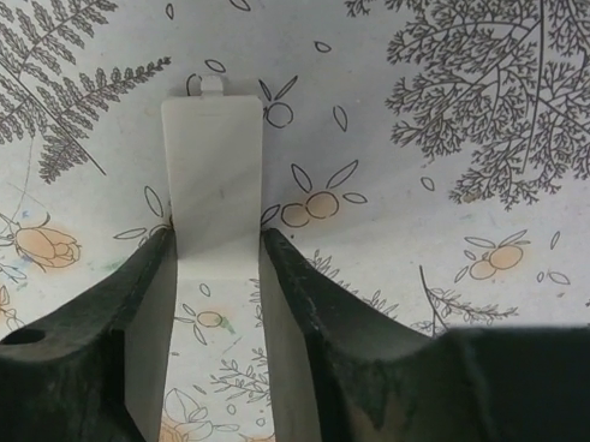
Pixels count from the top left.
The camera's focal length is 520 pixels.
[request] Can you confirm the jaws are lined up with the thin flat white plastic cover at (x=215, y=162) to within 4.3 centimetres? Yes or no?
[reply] yes
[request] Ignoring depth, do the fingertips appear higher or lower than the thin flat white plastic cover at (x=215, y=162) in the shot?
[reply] lower
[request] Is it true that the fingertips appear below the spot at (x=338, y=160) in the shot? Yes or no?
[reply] yes
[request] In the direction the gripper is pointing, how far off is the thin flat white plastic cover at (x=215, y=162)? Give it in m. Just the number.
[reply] 0.007
